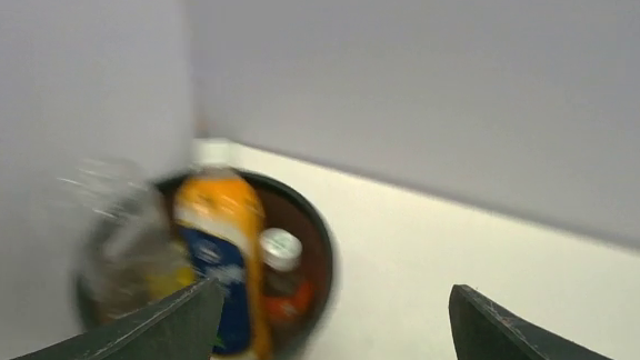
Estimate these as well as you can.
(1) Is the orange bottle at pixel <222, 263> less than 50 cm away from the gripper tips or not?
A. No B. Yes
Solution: B
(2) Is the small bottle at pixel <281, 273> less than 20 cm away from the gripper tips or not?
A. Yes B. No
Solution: B
